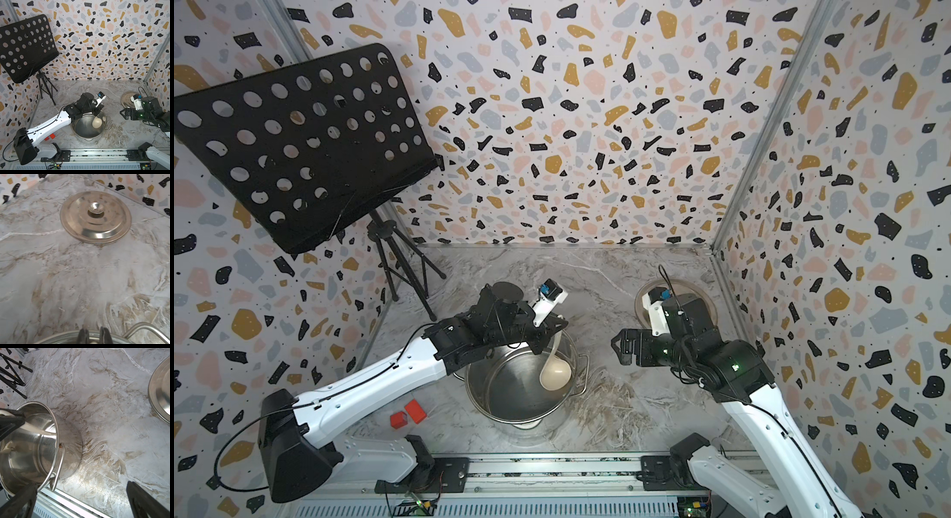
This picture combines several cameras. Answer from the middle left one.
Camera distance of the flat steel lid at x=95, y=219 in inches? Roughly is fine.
19 inches

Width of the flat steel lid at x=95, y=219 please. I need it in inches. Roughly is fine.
10 inches

